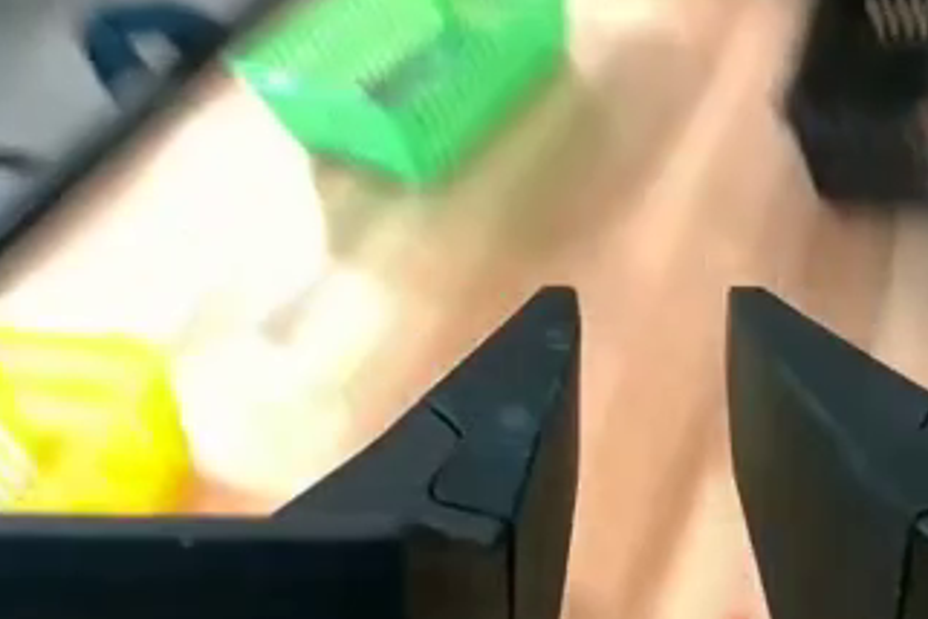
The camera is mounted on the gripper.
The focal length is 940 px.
Question: Gripper needs to go left or right to reach the yellow bin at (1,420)?
Answer: left

Question: up or down, end-effector frame, gripper line to the yellow bin, how far
Answer: 15.3 cm down

